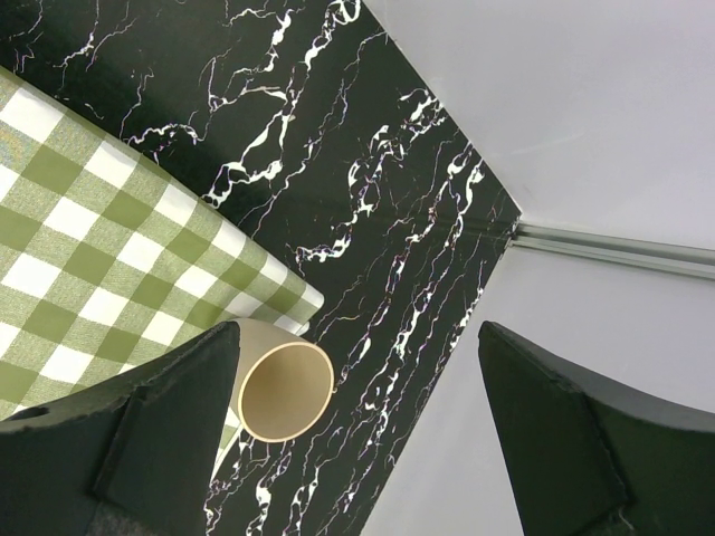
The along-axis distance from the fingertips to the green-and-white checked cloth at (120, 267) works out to 13.1 centimeters.
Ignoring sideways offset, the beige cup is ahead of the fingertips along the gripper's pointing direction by 7.4 centimeters.
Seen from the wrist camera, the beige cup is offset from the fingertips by 6.4 centimeters to the left.
